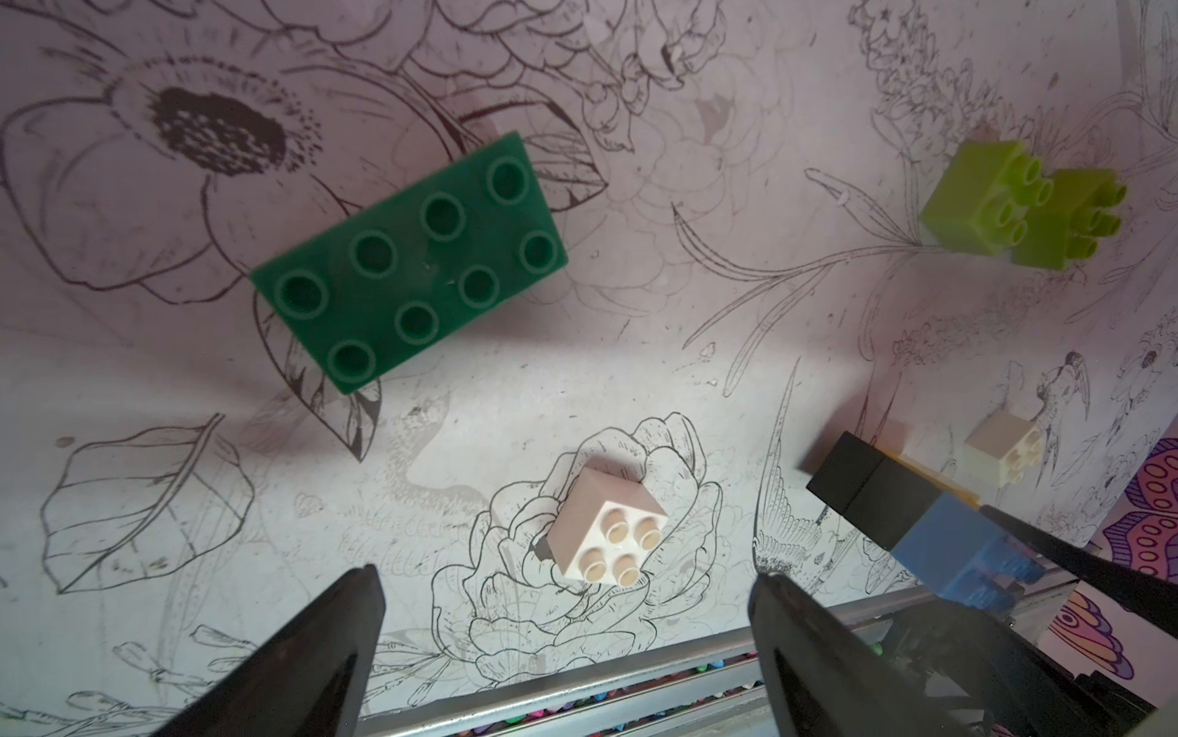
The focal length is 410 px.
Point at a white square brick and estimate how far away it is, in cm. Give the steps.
Location: (611, 518)
Opposite edges: (559, 509), (649, 554)
Apparent size = √((649 − 559)² + (554 − 509)²) = 101 px
Real size ≈ 3.8 cm
Distance from the camera = focal length × real size / apparent size = 410 × 3.8 / 101 = 15.4 cm
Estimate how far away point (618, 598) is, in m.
0.192
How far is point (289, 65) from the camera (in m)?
0.088
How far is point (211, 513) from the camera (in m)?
0.114
